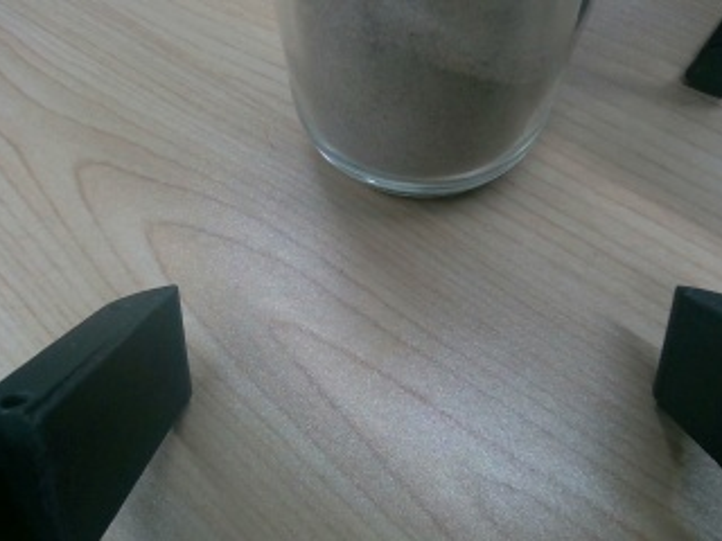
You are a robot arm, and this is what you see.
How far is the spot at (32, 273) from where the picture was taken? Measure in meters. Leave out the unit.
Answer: 0.080
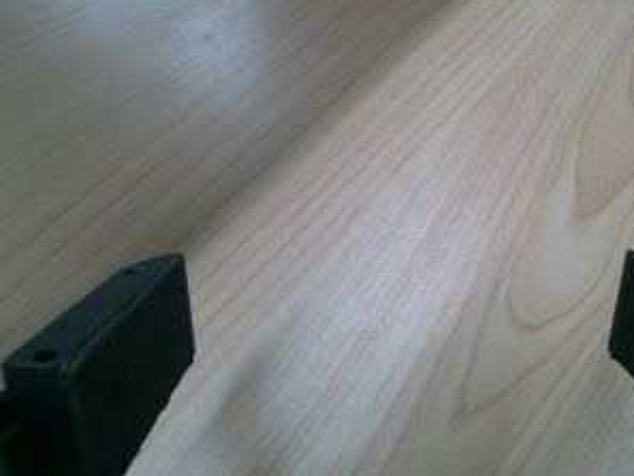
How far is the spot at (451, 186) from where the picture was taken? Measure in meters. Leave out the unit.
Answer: 0.119
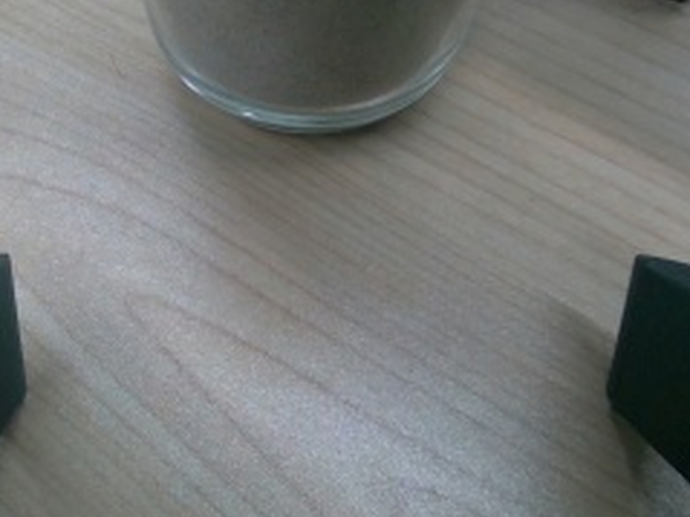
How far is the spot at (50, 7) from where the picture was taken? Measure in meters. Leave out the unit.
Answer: 0.091
